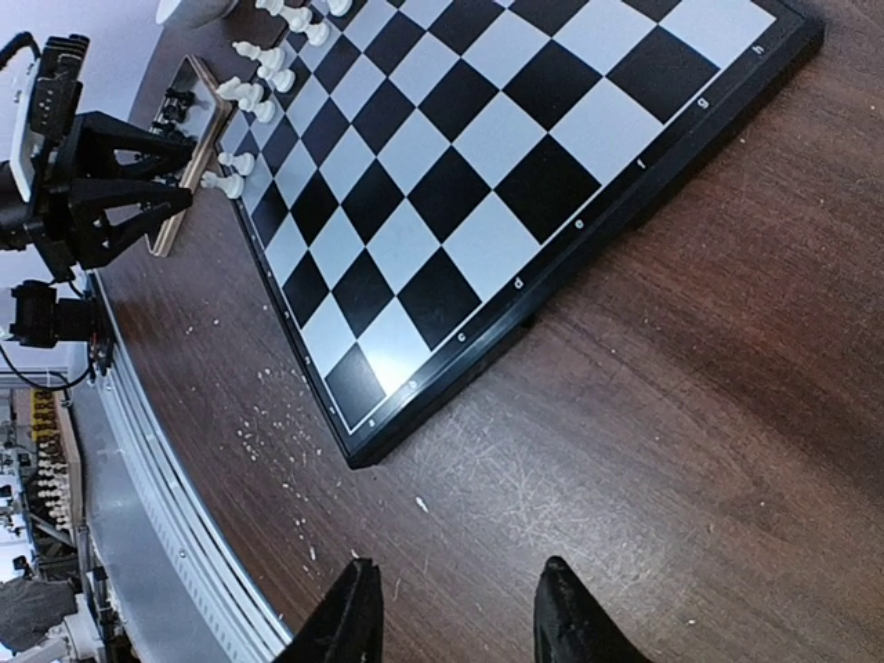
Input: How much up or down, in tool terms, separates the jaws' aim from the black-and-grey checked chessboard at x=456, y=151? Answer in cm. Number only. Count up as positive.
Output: 8.0
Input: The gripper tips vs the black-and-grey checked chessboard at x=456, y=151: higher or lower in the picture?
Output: lower
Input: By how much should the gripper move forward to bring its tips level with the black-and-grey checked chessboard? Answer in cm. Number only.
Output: 14.1
